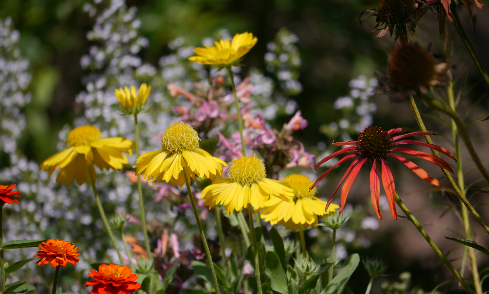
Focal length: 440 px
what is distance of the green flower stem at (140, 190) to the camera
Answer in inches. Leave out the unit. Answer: 13
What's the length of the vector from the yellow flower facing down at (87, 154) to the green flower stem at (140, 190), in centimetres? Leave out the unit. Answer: 5
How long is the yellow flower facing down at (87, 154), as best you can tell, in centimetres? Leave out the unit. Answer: 8
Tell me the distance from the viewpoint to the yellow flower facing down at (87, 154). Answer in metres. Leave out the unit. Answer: 0.34
